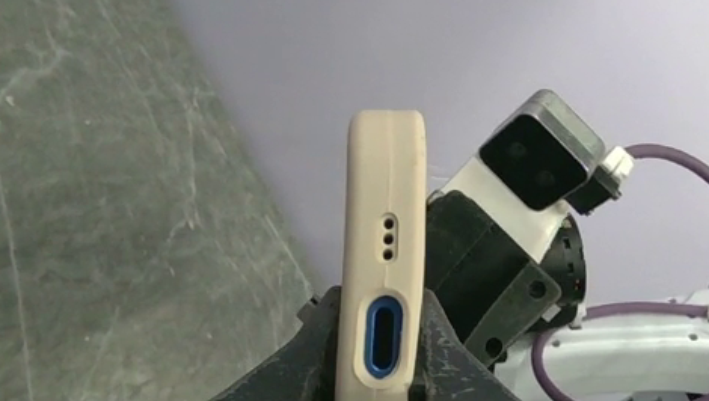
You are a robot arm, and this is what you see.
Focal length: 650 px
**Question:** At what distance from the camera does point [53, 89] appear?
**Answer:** Around 59.2cm.

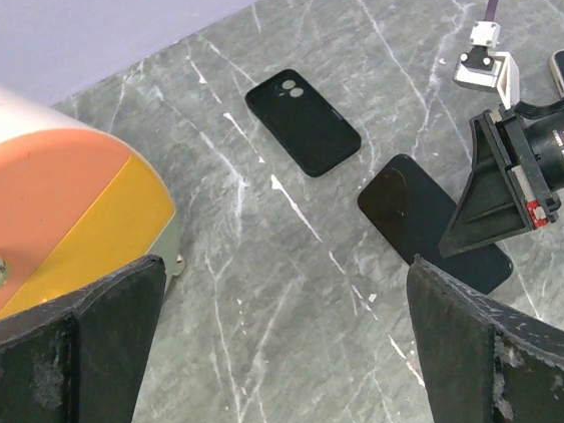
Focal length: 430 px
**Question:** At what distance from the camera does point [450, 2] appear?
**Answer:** Around 57.6cm.

